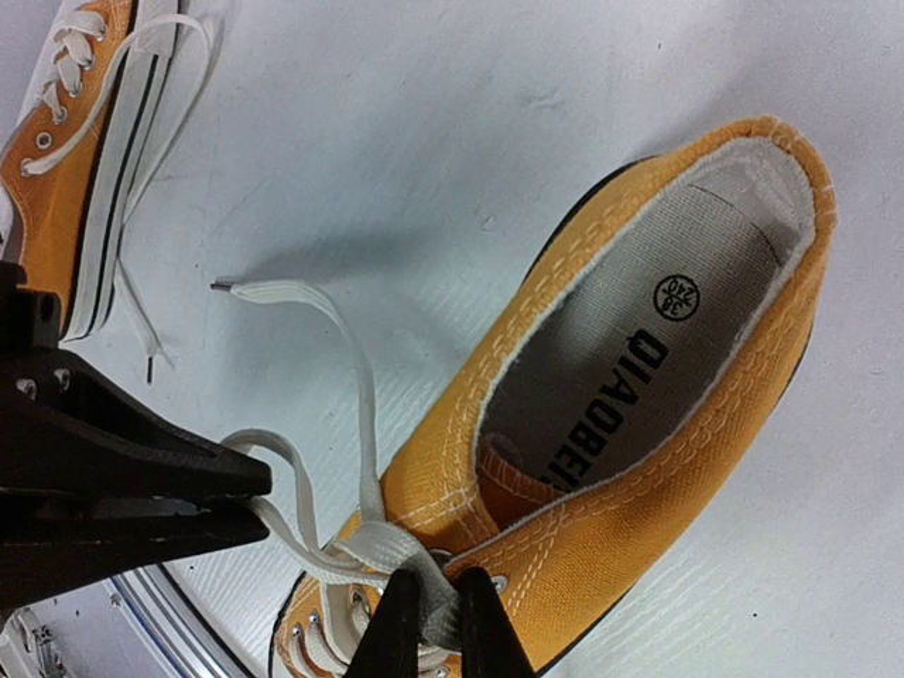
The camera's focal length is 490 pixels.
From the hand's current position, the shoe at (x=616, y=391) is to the right.
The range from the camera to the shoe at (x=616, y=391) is 11.5 centimetres.
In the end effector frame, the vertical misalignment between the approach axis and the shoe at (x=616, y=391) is 2.5 centimetres up.
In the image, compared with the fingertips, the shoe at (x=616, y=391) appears higher.
